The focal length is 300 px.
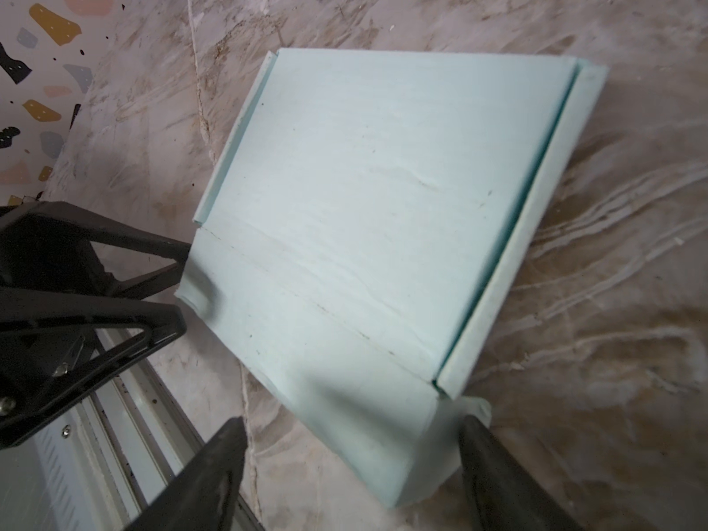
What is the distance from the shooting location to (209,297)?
0.153 metres

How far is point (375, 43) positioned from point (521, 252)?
163 mm

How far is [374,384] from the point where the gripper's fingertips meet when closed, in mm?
16

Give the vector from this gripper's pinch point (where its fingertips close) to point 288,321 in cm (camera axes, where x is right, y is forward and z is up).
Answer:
(-2.5, 2.8, 2.8)

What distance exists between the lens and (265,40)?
0.799 ft

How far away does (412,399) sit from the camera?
91 mm

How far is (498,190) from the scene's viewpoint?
3.61 inches

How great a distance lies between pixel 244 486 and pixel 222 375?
0.059m

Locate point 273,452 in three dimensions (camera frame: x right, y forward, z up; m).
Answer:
(-0.043, 0.159, -0.093)

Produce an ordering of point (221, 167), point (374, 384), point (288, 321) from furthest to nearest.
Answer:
point (221, 167) > point (288, 321) > point (374, 384)

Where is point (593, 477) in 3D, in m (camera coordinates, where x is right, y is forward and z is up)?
(0.078, 0.098, -0.065)

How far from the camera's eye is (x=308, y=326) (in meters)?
0.117

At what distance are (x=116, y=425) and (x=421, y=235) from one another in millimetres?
273

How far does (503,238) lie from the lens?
89 millimetres

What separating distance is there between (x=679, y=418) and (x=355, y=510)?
12.2cm

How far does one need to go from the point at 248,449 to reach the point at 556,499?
14.5 centimetres

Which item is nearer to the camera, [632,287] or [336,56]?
[632,287]

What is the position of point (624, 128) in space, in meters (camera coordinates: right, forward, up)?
(0.103, 0.114, 0.049)

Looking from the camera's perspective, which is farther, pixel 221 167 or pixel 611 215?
pixel 221 167

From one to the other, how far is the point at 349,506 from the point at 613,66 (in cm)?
20.6

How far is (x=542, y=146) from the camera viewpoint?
88 mm

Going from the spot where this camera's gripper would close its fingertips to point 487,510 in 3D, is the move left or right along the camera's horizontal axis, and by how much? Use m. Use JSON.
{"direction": "right", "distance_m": 0.037}

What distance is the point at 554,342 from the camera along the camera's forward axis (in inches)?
4.36

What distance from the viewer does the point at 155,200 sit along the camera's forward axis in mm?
275

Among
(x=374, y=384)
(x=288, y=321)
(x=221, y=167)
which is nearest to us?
(x=374, y=384)

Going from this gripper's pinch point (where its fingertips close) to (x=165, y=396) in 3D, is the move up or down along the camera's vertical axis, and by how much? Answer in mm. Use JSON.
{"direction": "down", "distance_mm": 38}

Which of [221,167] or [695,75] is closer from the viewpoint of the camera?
[695,75]
